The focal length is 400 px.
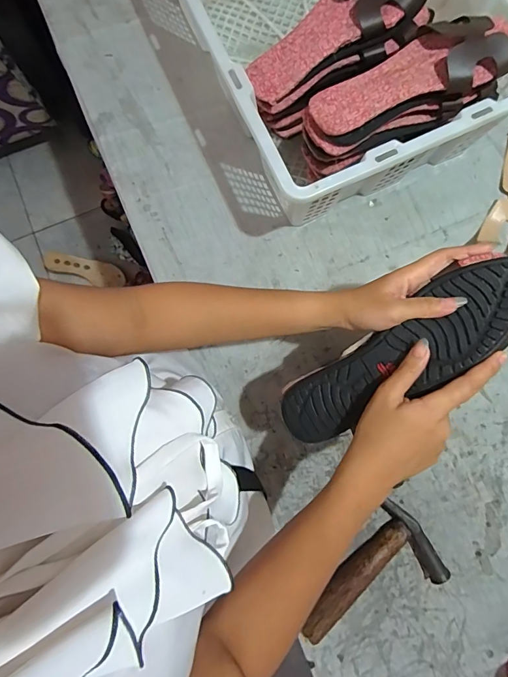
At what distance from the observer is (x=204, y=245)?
570 mm

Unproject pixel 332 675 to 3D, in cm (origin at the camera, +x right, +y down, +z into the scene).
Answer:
(9.5, 39.4, 51.5)

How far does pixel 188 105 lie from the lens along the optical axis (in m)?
0.602

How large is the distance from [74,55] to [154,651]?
749 millimetres

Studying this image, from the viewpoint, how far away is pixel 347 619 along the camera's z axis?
1.698 feet

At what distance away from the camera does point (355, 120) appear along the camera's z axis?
40.8cm

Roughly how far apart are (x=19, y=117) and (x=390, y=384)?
1.365 m

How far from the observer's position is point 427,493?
1.747ft

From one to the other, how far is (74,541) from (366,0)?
577 millimetres

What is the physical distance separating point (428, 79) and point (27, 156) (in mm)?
1520

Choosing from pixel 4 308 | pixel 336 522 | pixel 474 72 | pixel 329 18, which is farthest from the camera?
pixel 329 18

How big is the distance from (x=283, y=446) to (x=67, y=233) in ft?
4.139

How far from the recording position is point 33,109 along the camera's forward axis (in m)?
1.173

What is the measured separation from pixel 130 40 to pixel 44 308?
55.1 cm

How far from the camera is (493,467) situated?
0.536m

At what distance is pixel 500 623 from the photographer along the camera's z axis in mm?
517

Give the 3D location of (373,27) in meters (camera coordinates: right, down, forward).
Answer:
(0.139, -0.363, 0.430)

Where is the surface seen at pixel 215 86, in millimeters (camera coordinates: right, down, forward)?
(-59, -394, 598)

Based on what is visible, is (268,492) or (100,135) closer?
(268,492)

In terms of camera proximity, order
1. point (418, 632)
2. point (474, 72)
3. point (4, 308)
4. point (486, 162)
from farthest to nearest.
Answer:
point (486, 162) > point (418, 632) > point (474, 72) > point (4, 308)

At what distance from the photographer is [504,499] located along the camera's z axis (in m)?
0.533

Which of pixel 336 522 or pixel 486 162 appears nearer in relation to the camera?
pixel 336 522

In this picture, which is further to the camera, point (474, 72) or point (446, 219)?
point (446, 219)
